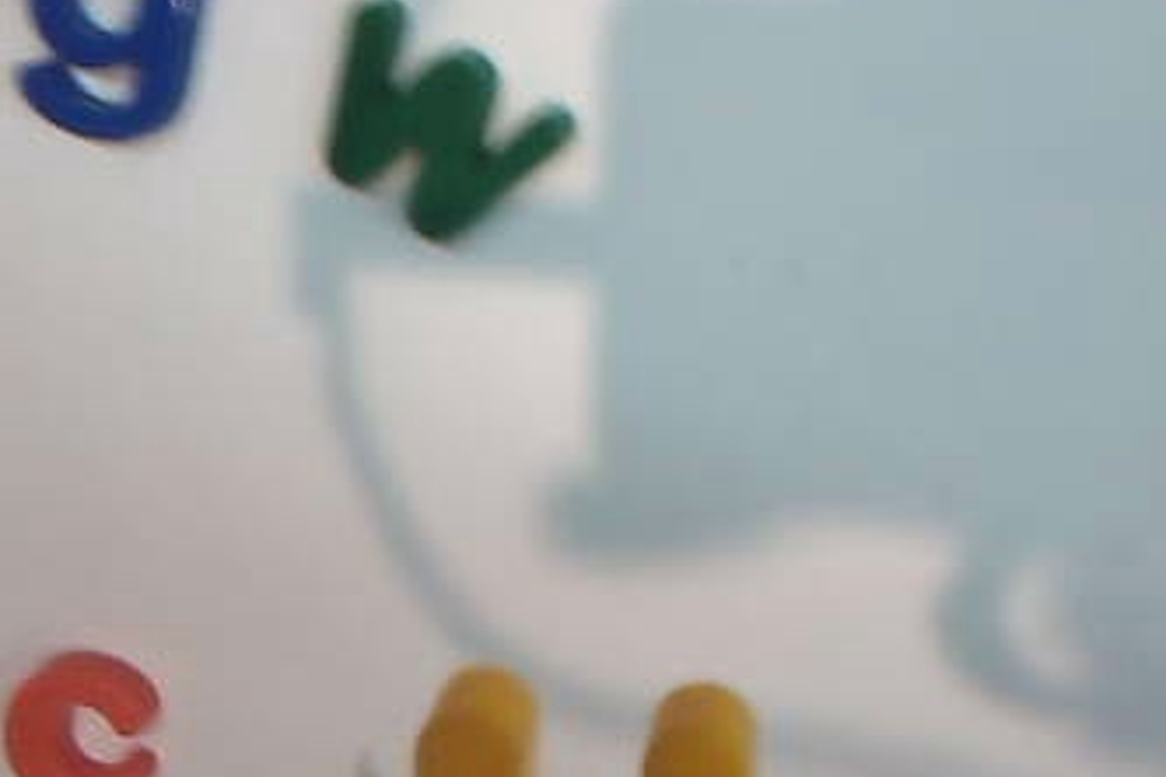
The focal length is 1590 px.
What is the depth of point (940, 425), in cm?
20.6
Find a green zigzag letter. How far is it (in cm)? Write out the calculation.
Location: (432, 117)
Edges: (345, 75), (512, 184)
Apparent span = sqrt((512 - 345)^2 + (184 - 75)^2) = 199 px
True span: about 2.6 cm
Depth = focal length * true span / apparent span = 1590 * 2.6 / 199 = 20.8 cm
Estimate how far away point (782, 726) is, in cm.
22.0
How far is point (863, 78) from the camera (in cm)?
19.7
